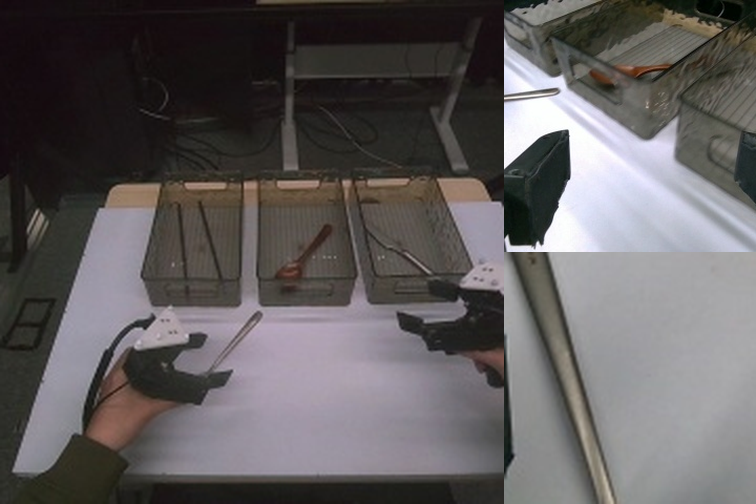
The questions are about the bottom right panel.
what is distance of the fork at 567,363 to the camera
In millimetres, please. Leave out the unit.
162
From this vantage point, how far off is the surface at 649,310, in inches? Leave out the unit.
7.1
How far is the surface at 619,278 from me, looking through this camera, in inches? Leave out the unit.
7.4
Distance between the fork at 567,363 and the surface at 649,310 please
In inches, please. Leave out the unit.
1.4
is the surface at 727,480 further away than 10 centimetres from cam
yes
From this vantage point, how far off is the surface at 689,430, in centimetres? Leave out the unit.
15.8
